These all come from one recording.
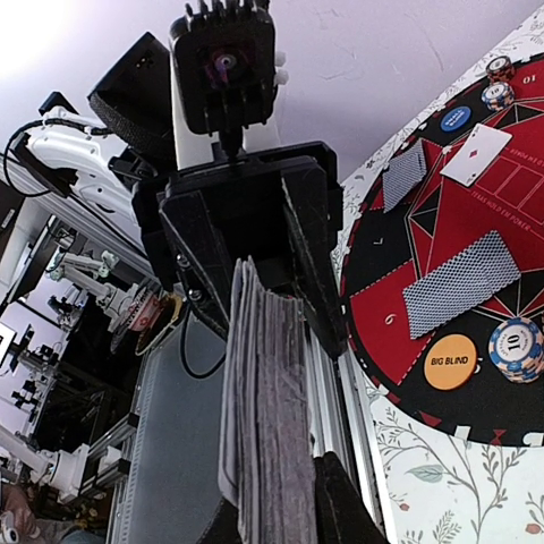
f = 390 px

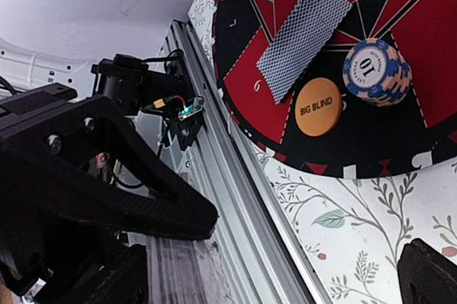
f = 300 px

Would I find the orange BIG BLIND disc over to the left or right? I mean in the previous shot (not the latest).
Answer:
Right
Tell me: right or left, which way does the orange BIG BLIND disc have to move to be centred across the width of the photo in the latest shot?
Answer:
Left
